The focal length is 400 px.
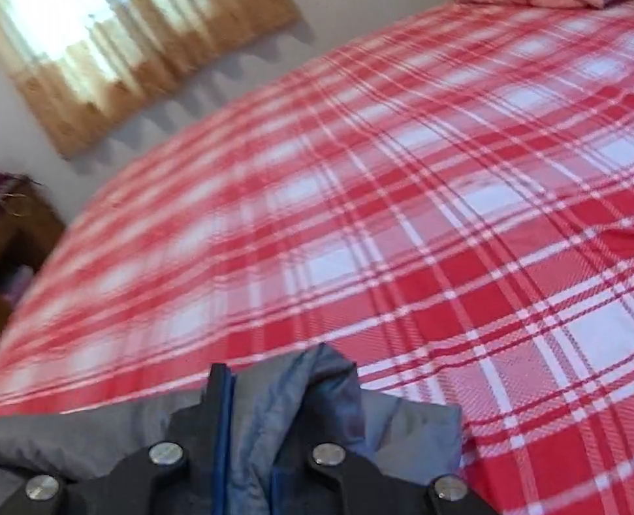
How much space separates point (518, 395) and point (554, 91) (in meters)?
0.41

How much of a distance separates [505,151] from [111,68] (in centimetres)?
198.5

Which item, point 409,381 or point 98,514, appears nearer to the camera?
point 98,514

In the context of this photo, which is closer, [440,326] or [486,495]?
[486,495]

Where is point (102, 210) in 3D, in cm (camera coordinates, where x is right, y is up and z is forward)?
(-56.0, 13.0, 94.4)

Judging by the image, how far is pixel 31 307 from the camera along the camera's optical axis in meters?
0.66

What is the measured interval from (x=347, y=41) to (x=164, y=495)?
2.15 m

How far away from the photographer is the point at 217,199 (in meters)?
0.60

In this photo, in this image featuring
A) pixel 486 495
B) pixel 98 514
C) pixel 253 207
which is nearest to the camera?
pixel 98 514

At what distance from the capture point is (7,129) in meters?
1.75

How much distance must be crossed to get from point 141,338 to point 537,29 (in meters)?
0.85

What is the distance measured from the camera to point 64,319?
53.1cm

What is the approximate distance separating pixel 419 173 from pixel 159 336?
0.32 metres

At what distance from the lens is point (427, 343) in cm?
25.7

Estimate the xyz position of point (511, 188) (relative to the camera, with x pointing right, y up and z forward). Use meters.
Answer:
(0.177, 0.062, 0.328)

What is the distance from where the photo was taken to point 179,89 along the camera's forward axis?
1.87m

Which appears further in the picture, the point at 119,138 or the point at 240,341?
the point at 119,138

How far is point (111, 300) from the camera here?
19.91 inches

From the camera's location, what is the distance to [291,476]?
7.4cm

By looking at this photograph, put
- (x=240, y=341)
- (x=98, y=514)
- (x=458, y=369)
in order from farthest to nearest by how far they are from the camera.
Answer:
(x=240, y=341)
(x=458, y=369)
(x=98, y=514)

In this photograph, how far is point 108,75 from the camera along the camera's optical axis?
1704mm

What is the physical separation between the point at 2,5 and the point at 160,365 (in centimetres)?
227.5

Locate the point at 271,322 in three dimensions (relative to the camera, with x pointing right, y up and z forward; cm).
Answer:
(-3.8, -5.6, 33.8)
